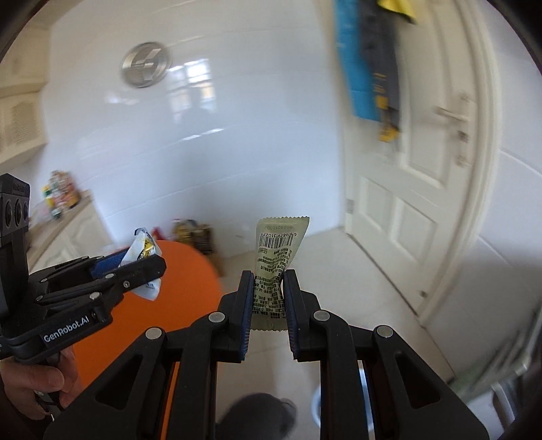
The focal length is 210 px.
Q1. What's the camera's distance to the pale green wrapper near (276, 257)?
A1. 12.3 cm.

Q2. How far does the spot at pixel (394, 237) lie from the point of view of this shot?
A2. 89.9 cm.

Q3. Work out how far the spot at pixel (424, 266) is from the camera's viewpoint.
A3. 70.4 cm.

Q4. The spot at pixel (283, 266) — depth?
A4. 12.1 cm.

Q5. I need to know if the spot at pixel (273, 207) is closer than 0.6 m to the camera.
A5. No.

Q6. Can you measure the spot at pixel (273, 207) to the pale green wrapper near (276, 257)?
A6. 121.1 cm.

